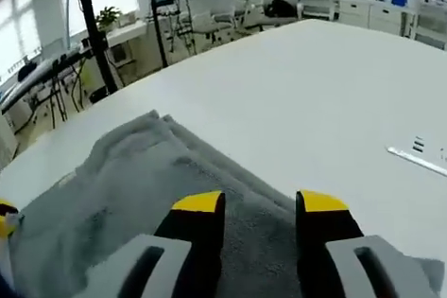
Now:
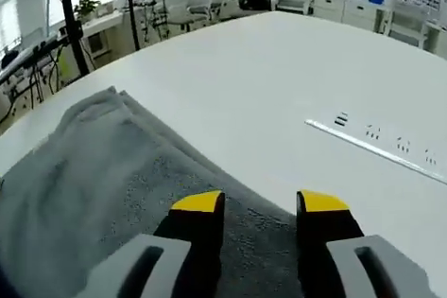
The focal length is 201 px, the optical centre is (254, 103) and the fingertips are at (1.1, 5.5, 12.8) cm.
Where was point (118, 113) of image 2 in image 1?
[166, 145]
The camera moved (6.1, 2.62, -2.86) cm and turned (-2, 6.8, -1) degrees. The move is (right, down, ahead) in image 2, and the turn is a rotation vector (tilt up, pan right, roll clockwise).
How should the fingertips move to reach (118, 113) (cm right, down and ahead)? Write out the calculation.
Same point in image 1: (166, 145)
Lens distortion: too large to triangulate
Depth by eye ≈ 23.4 cm
Right of the camera ≈ -19.0 cm
Down from the camera ≈ 1.3 cm
Offset = (right, down, depth) - fingertips = (-19.0, 1.3, 23.4) - (1.1, 5.5, 12.8) = (-20.1, -4.2, 10.6) cm
Is that point where the fingertips would close? no
